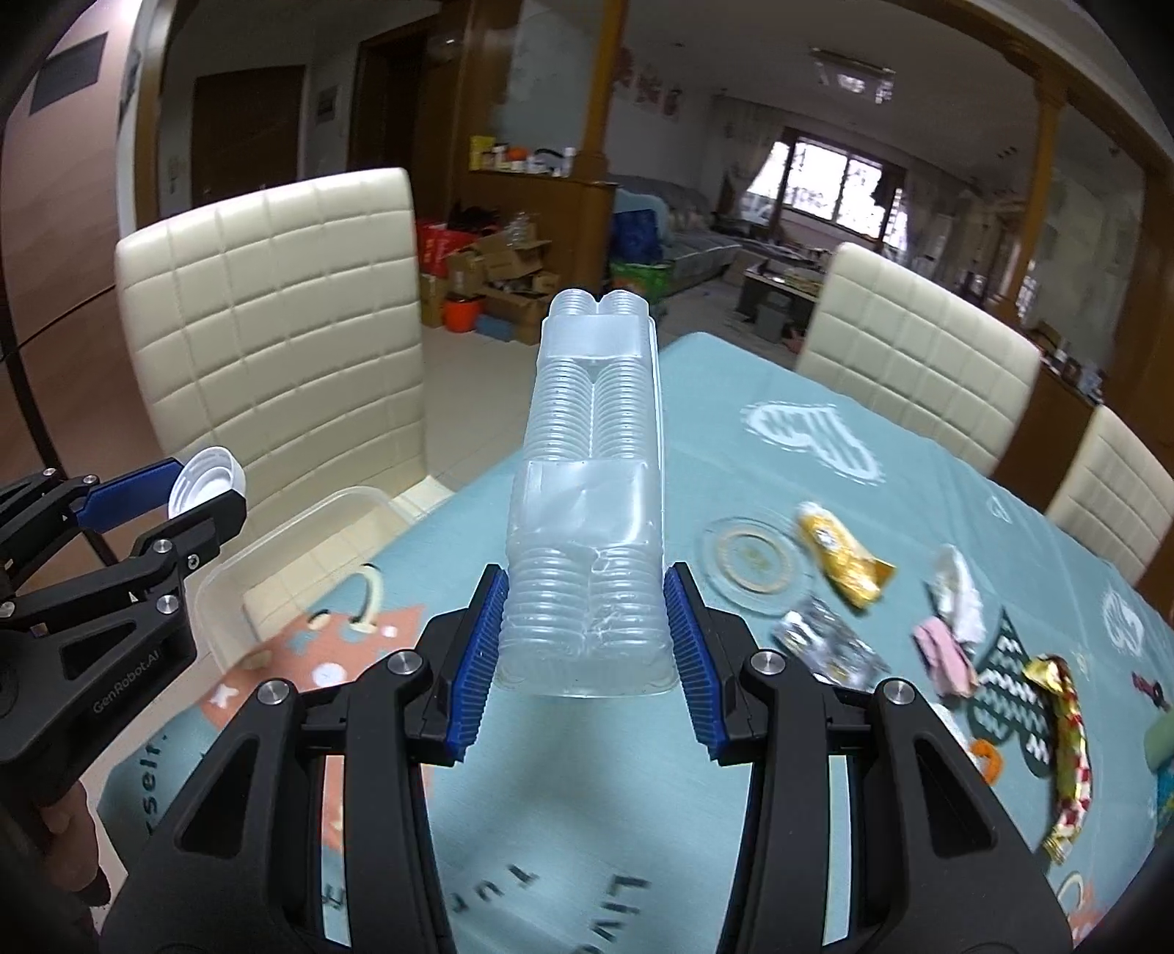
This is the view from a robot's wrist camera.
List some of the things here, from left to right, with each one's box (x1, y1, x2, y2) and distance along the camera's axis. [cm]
cream leather chair: [116, 170, 448, 638], 41.7 cm
clear plastic container: [187, 487, 406, 671], 39.1 cm
cardboard box: [417, 222, 478, 278], 206.0 cm
cardboard box: [419, 274, 448, 327], 218.3 cm
orange bucket: [443, 299, 482, 333], 221.8 cm
cardboard box: [446, 250, 486, 296], 209.0 cm
cardboard box: [476, 233, 550, 281], 204.4 cm
cardboard box: [481, 286, 553, 328], 213.9 cm
clear plastic container: [497, 289, 677, 696], 10.4 cm
cardboard box: [531, 270, 561, 294], 214.2 cm
cream leather chair: [795, 244, 1039, 475], 55.2 cm
yellow snack wrapper: [798, 502, 896, 609], 26.2 cm

